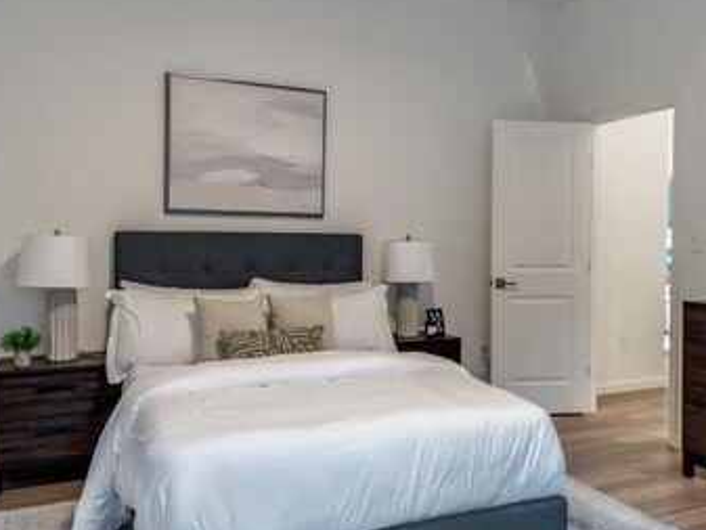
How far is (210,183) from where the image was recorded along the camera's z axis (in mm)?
4162

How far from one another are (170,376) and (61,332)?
3.49ft

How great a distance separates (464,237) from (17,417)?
3.11m

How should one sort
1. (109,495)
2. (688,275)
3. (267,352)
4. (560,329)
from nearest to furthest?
(109,495) < (267,352) < (688,275) < (560,329)

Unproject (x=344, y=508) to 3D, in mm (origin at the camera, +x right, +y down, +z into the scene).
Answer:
(-24, 790, 2180)

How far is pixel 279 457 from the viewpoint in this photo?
2111mm

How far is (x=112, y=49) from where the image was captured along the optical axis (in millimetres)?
3950

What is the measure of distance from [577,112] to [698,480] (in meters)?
2.74

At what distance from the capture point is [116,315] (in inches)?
139

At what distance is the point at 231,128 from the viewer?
13.8 ft

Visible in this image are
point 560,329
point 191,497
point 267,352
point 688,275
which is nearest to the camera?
point 191,497

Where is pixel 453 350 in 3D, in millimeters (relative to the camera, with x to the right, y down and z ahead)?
(658, 556, 4309)

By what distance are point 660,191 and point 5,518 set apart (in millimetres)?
5215

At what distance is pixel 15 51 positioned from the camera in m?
3.76

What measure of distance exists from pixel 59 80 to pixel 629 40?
368cm

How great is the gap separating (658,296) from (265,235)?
3.55 meters

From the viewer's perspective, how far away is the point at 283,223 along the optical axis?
437cm

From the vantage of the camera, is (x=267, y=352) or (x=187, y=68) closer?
(x=267, y=352)

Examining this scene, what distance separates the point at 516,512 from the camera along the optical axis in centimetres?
248

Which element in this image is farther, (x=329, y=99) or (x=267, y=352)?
(x=329, y=99)

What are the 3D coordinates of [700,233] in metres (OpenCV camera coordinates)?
(2.13, -0.19, 4.01)

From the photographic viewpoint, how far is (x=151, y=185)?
4.05 metres

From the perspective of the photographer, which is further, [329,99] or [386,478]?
[329,99]
